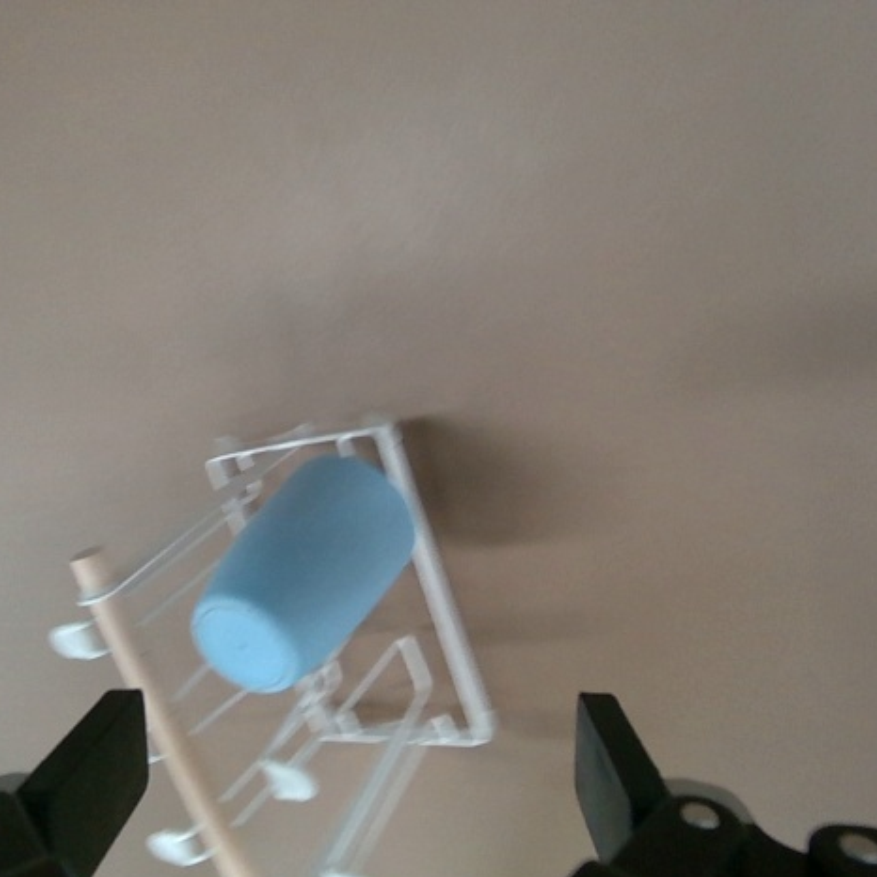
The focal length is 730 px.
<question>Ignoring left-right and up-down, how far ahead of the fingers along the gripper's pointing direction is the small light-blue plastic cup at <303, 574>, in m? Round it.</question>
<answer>0.15</answer>
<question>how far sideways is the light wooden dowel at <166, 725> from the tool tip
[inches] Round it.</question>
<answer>4 to the left</answer>
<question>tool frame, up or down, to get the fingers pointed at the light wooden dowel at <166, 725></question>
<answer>down</answer>
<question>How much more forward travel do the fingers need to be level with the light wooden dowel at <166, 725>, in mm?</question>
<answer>160</answer>
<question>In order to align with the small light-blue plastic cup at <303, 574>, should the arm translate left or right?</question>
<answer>left</answer>
